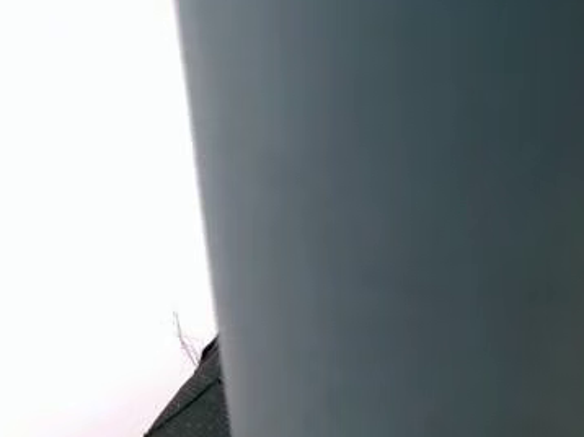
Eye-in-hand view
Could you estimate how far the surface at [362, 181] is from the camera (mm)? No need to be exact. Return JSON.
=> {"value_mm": 47}
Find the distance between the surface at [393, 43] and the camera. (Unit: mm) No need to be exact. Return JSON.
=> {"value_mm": 43}
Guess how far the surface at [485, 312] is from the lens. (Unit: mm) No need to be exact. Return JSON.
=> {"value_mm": 47}
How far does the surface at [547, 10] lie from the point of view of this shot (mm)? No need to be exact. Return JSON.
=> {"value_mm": 40}
